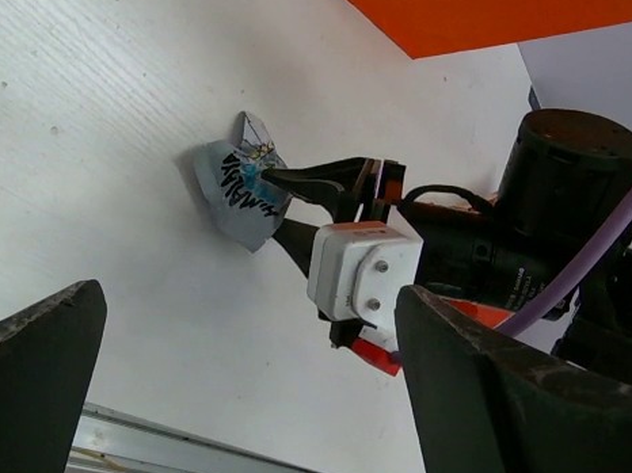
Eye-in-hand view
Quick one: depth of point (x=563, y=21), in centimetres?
49.4 cm
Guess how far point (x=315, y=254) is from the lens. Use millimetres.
258 mm
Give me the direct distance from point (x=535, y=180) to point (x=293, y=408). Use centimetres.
29.2 cm
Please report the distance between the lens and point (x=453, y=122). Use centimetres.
70.3 cm
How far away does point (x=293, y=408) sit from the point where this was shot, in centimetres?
46.9 cm
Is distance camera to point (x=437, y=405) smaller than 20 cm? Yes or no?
yes
